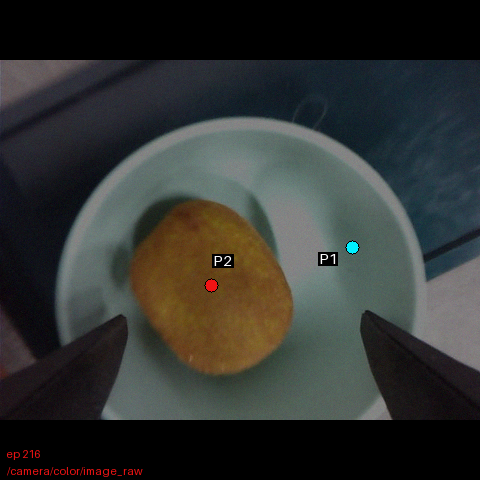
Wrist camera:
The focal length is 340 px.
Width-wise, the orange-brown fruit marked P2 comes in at 5.5 centimeters.
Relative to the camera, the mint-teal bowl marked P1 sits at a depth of 16.0 centimeters.
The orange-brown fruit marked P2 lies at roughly 12.6 centimeters from the camera.
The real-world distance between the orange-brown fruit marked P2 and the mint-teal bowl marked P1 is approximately 7.3 centimeters.
